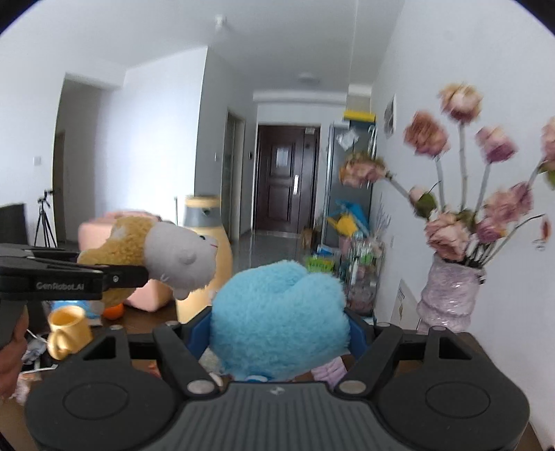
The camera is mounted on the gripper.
What's the depth to the spot at 392,244?
A: 0.99 m
B: 1.80 m
B

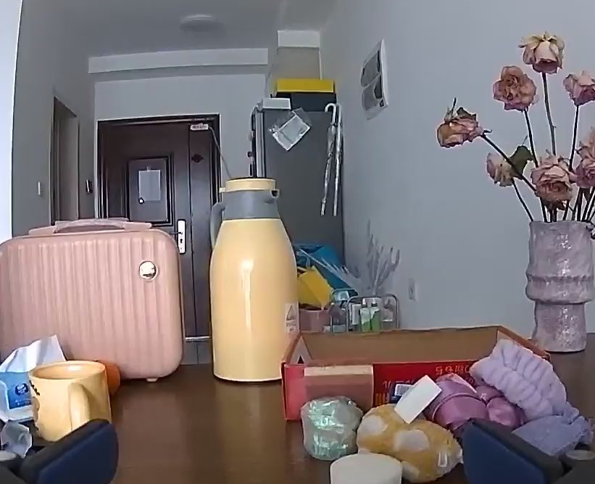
What's the depth to the spot at 500,283?
A: 0.27 m
B: 1.57 m
C: 0.88 m
D: 0.49 m
B

